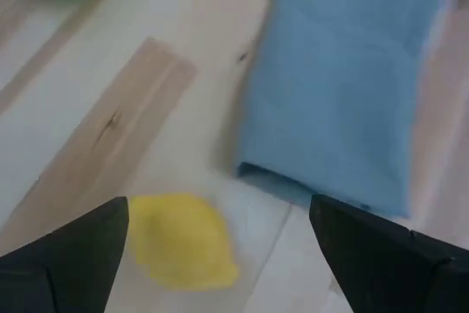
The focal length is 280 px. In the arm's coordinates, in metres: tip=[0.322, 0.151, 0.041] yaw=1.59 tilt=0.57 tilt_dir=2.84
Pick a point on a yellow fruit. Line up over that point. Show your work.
Yellow fruit: at (181, 239)
Where the gripper would land: (194, 206)
Offset right in the image ≈ -0.008 m
Offset up in the image ≈ -0.017 m
Image right, in the arm's axes = (cos(yaw), sin(yaw)) = (cos(1.59), sin(1.59)) = (-0.019, 1.000)
Image up, in the arm's axes = (-sin(yaw), cos(yaw)) = (-1.000, -0.019)
Move = offset right × image right + offset up × image up = -0.008 × (-0.019, 1.000) + (-0.017) × (-1.000, -0.019) = (0.017, -0.008) m
Goal = tip + move = (0.322, 0.151) + (0.017, -0.008) = (0.339, 0.143) m
Distance to move = √(0.017² + (-0.008)²) = 0.019 m
Lined up before moving (within 0.02 m)? 0.019 < 0.02, so yes
